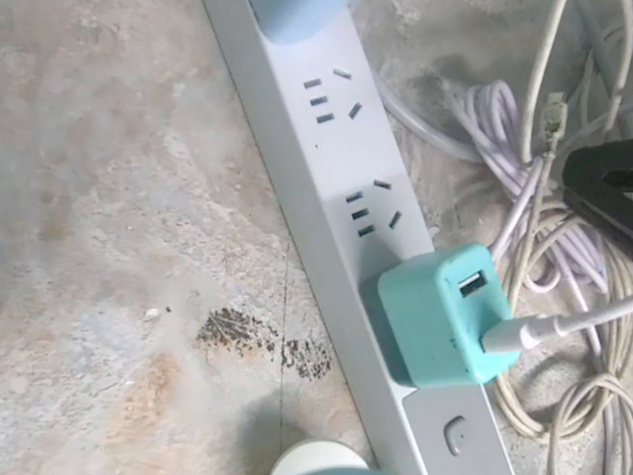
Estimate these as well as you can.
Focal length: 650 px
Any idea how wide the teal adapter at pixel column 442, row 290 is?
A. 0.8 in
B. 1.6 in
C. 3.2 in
B
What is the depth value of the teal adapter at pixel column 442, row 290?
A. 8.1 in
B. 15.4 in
A
